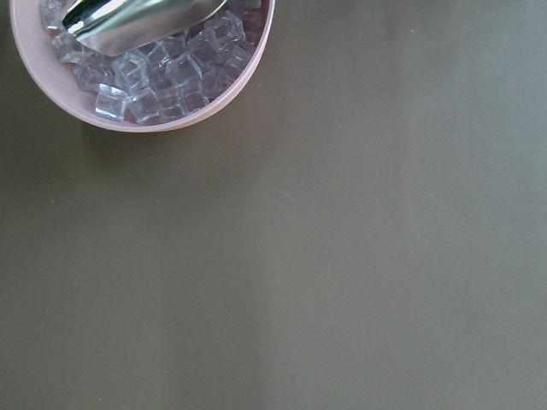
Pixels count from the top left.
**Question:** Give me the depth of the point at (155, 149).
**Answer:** Around 39 centimetres

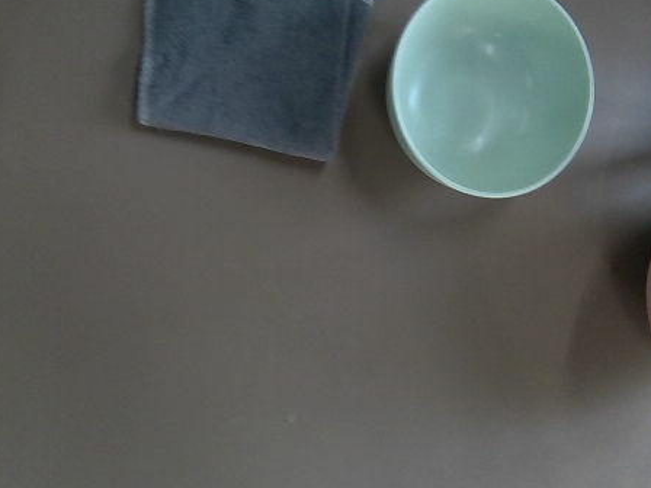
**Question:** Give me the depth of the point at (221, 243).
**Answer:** Around 42 centimetres

